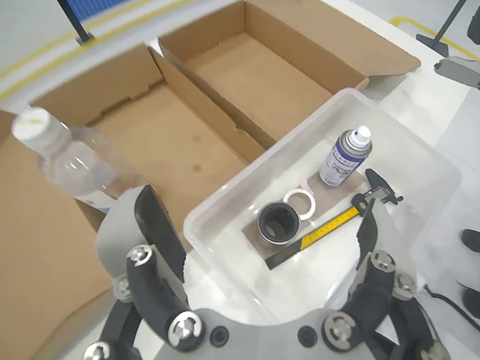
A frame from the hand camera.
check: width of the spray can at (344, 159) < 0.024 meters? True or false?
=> False.
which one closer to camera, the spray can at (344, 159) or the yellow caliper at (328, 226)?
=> The spray can is nearer the lens.
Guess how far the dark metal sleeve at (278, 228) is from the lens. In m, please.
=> It's about 0.271 meters away.
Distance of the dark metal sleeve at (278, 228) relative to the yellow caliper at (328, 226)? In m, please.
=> Estimated: 0.085 meters.
